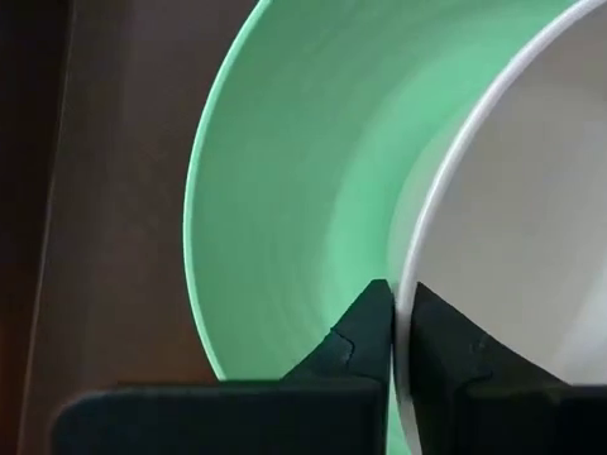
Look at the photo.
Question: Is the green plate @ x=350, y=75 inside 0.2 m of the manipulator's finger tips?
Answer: yep

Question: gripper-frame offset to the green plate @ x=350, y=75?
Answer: left by 0.015 m; up by 0.058 m; forward by 0.064 m

